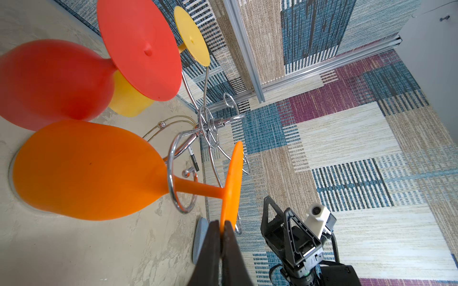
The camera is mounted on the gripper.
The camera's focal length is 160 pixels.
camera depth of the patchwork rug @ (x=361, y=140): 62.8 cm
